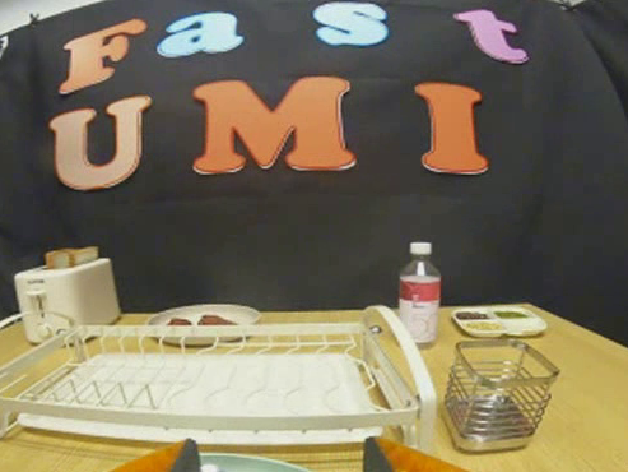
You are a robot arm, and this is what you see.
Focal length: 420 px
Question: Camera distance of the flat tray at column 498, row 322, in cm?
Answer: Depth: 71.7 cm.

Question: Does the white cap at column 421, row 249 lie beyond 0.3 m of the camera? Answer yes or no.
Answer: yes

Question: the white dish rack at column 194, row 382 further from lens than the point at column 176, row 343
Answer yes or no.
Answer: no

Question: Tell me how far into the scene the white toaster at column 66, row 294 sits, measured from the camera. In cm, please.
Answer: Roughly 60.1 cm from the viewpoint.

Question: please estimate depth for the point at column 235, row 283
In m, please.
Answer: It's roughly 0.878 m from the lens.

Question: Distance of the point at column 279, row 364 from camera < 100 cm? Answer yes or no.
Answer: yes

